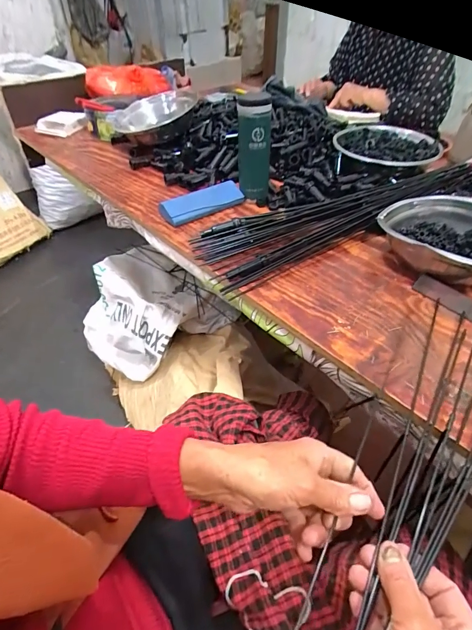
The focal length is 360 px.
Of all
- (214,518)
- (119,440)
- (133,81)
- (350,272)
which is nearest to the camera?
(119,440)

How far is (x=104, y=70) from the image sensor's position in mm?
1259

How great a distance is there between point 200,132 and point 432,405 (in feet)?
2.676

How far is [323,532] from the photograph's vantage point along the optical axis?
0.958 feet

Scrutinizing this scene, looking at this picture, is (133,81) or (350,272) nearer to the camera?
(350,272)

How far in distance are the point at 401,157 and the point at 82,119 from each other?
0.993 metres

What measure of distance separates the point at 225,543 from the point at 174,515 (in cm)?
14.8

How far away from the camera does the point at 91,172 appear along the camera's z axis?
2.908ft

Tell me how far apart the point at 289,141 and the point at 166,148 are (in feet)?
1.038

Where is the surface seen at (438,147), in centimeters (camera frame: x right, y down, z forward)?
(42.9, -35.5, 75.3)

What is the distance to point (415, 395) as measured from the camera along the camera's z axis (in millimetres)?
390

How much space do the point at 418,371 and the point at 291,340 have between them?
15.9 centimetres

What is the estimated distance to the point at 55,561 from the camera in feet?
0.623

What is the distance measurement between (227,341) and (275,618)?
0.583m

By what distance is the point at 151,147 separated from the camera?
91.8 cm

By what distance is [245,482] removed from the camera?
0.273 meters

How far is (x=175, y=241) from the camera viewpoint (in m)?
0.625

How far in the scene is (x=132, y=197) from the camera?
0.795 m

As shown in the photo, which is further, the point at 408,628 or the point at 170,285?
the point at 170,285

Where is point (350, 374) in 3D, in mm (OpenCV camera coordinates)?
(138, 71, 431)

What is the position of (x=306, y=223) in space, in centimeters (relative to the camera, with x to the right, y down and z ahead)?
(11.8, -15.4, 60.2)

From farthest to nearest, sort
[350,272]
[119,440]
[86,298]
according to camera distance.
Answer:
[86,298], [350,272], [119,440]

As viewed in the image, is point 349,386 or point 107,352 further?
point 107,352
